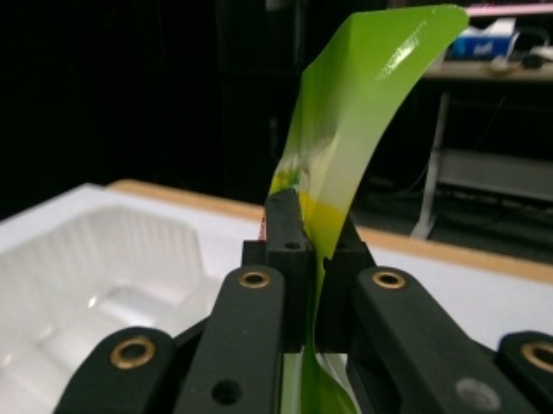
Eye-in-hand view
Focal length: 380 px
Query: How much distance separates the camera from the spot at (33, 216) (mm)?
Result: 570 millimetres
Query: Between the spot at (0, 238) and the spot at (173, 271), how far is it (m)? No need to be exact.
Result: 0.32 metres
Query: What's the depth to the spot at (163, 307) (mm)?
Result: 367 millimetres
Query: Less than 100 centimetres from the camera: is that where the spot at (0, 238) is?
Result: Yes
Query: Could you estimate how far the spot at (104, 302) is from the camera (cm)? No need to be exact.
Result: 38 centimetres
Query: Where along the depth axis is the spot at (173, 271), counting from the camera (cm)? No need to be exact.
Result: 36 centimetres
